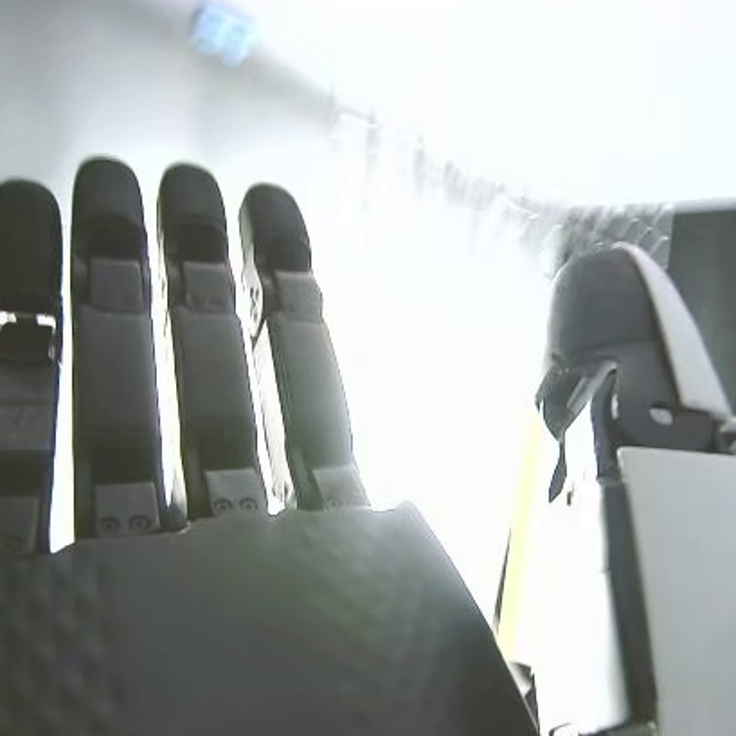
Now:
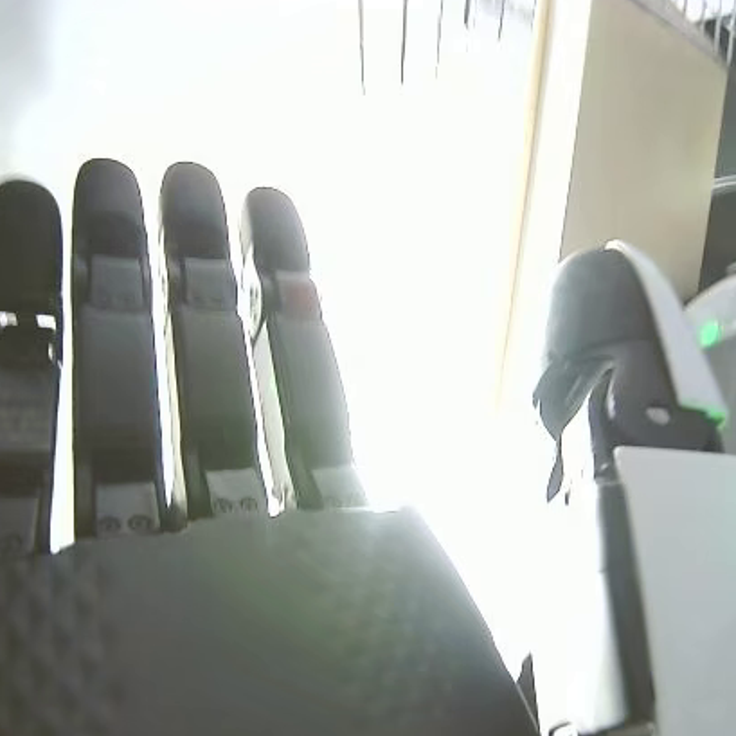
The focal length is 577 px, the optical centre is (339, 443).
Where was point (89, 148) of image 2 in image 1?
hidden
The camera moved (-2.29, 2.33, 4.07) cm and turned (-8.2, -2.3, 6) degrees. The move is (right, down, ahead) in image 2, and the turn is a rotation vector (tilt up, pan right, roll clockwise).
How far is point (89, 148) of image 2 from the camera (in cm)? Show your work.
Same point in image 1: hidden, so can't triangulate
Depth by eye ≈ 26.4 cm
